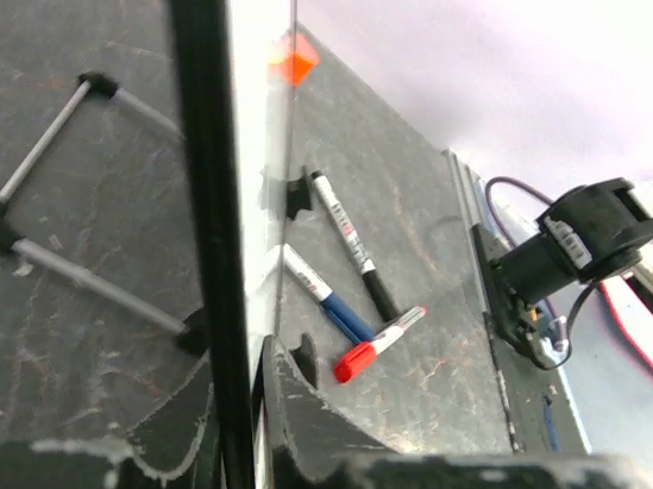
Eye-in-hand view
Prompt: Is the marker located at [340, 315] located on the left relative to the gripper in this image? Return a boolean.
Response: false

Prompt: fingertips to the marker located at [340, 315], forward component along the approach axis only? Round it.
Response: 5in

